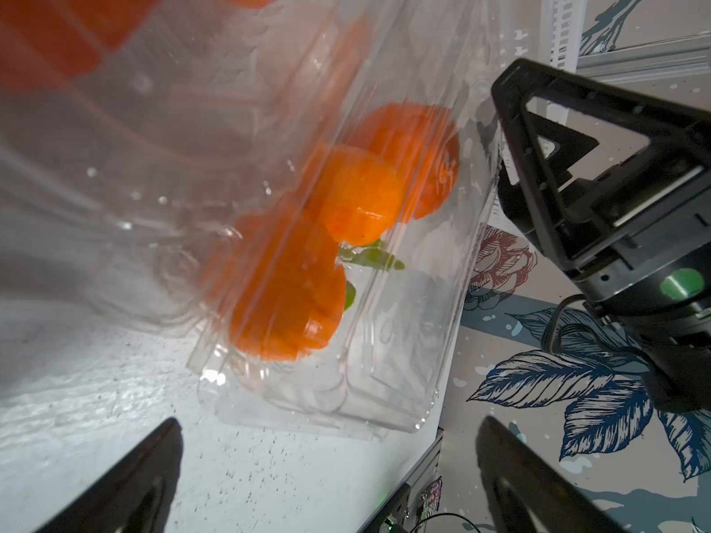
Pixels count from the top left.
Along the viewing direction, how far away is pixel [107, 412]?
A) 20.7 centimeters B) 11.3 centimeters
B)
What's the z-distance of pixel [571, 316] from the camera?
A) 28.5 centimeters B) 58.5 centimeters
B)
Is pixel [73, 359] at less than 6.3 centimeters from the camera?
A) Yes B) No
B)
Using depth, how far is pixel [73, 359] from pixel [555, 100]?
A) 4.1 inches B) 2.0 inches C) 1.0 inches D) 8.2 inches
D)
